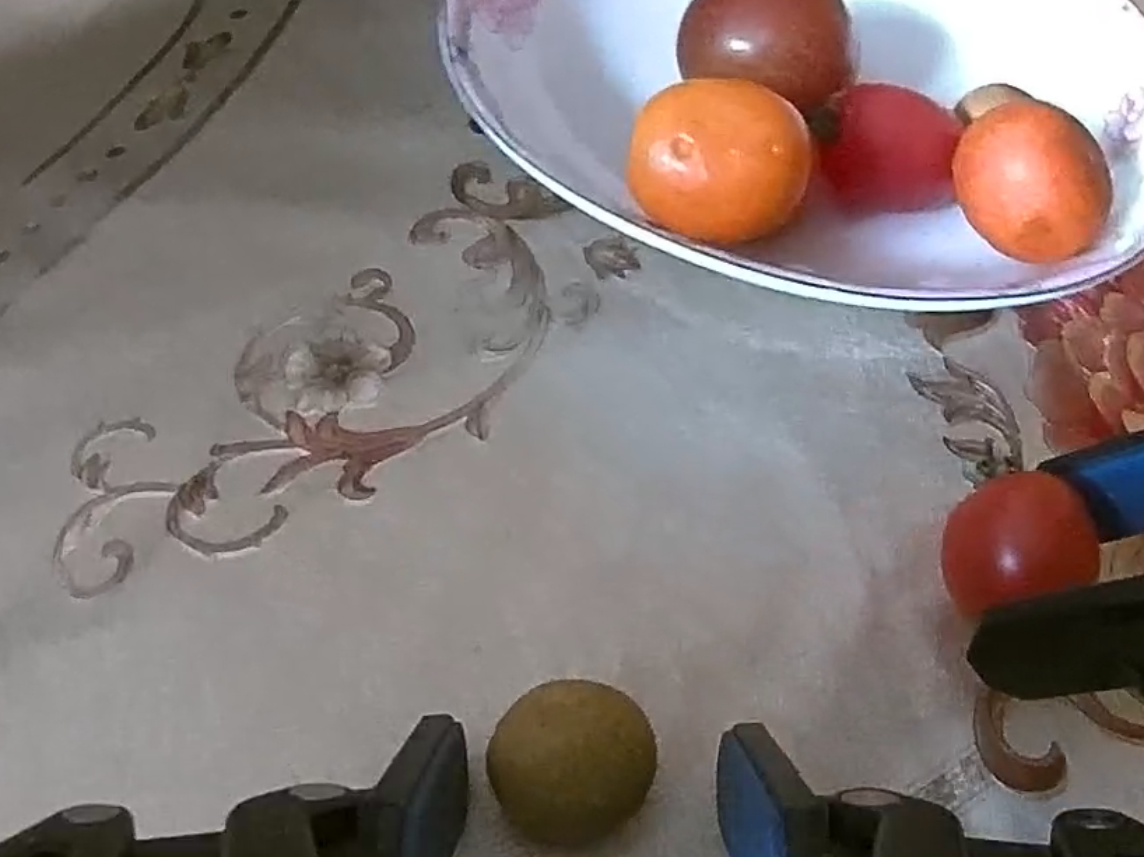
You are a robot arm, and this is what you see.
Assuming the tomato near column 1020, row 543 stays put, should the small olive-brown round fruit near column 572, row 780 be carried down or up in the picture to reach it?

up

Is the small olive-brown round fruit near column 572, row 780 wider than 4 cm in width? Yes or no?

no

To get the tomato near column 1020, row 543 over to the small olive-brown round fruit near column 572, row 780, would it have to go right or left in the image?

left

